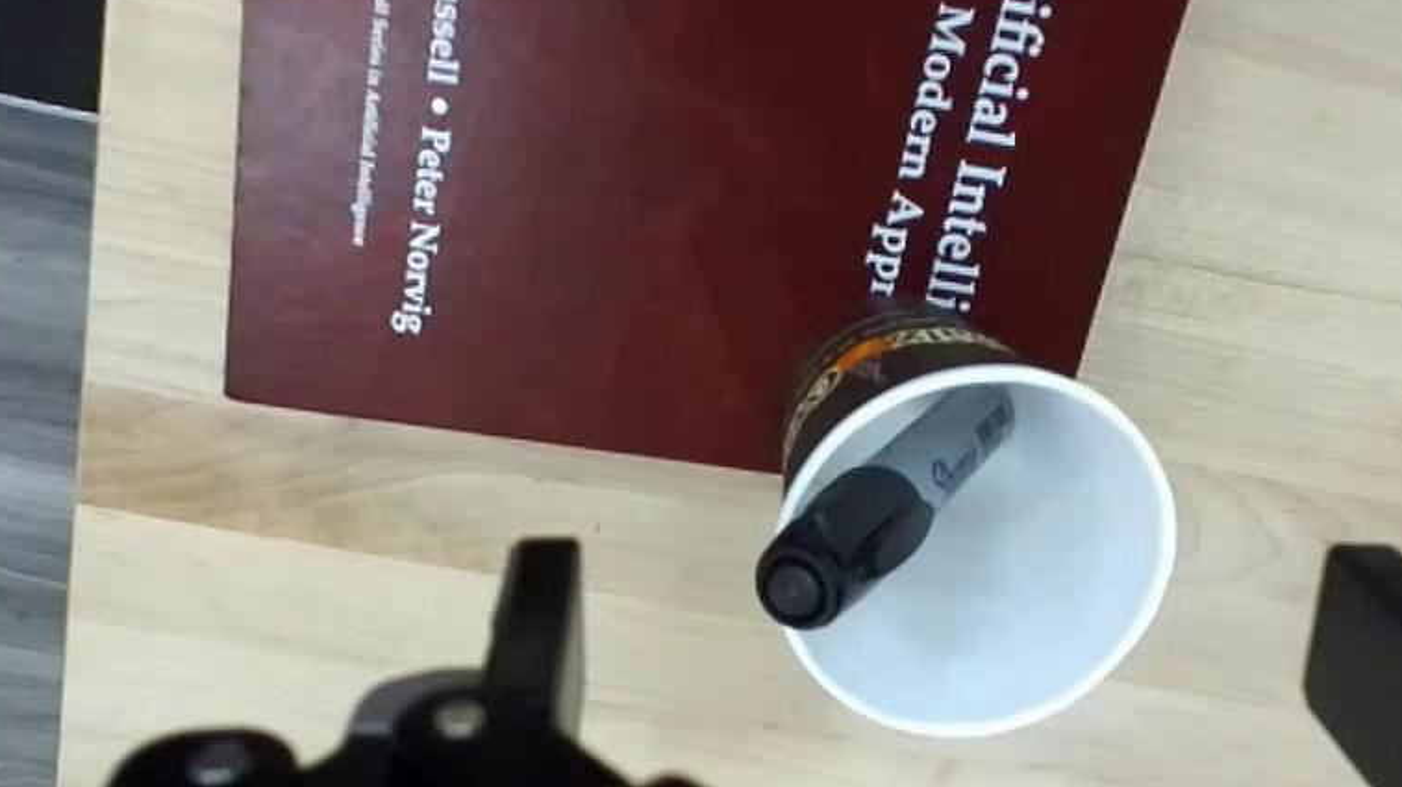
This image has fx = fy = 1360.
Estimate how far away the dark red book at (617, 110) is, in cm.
36.2
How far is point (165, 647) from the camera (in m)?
0.456
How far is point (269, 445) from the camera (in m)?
0.430
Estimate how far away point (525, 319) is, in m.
0.380
